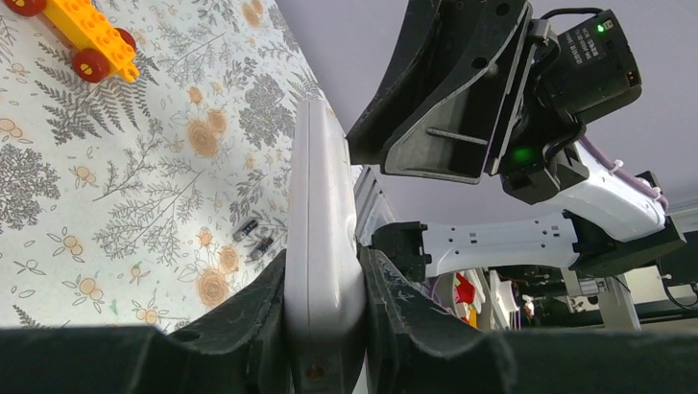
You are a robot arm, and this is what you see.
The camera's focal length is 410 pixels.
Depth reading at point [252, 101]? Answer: approx. 58.4 cm
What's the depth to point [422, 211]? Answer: approx. 92.1 cm
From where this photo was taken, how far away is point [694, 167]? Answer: approx. 74.2 cm
